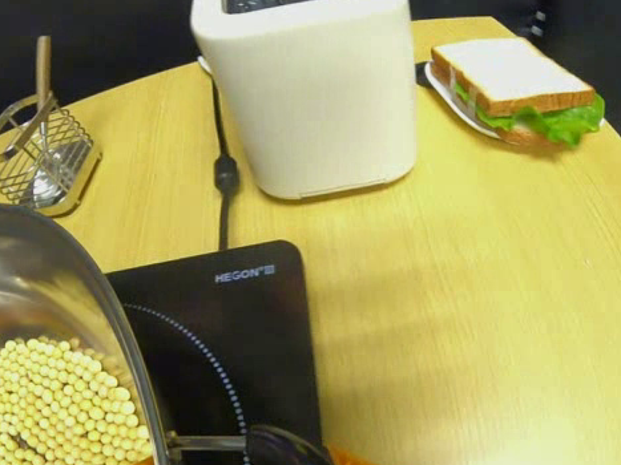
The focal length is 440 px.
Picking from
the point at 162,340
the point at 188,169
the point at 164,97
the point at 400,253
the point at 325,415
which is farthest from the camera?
the point at 164,97

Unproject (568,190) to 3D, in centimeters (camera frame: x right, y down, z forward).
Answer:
(21.0, -4.3, 30.2)

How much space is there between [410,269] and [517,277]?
7.6cm

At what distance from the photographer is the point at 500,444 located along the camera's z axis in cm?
19.8

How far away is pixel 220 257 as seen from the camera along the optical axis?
253mm

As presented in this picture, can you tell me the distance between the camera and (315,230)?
316 mm

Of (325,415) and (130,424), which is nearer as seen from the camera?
(130,424)

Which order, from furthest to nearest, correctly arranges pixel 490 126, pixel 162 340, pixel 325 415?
pixel 490 126, pixel 325 415, pixel 162 340

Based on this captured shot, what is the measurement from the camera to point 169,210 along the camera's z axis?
35.7cm

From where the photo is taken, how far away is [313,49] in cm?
21.9

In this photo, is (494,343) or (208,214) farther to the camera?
(208,214)

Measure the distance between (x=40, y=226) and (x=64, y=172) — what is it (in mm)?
283

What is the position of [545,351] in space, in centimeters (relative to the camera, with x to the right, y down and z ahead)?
(14.9, 7.8, 22.9)

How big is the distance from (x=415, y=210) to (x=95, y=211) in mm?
290

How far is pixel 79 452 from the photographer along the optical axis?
0.468ft

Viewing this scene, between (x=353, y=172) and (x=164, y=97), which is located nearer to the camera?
(x=353, y=172)

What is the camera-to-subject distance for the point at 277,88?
23.9 cm

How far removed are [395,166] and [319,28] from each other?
13.5cm

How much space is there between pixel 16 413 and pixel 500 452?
0.26 metres

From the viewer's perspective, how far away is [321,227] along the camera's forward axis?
317 mm

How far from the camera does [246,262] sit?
0.807 ft

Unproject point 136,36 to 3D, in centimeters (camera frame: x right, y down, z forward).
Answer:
(-26.0, -36.3, 57.8)

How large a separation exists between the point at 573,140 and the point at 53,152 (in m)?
0.48
